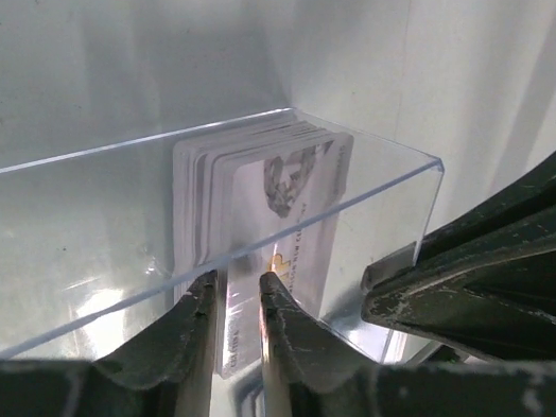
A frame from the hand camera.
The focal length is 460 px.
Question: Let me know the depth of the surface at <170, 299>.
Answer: 169 mm

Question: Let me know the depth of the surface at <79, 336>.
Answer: 146 mm

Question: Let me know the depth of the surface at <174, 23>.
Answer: 126 mm

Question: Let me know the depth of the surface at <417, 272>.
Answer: 155 mm

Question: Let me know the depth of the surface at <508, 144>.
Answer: 377 mm

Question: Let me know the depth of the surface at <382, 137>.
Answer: 232 mm

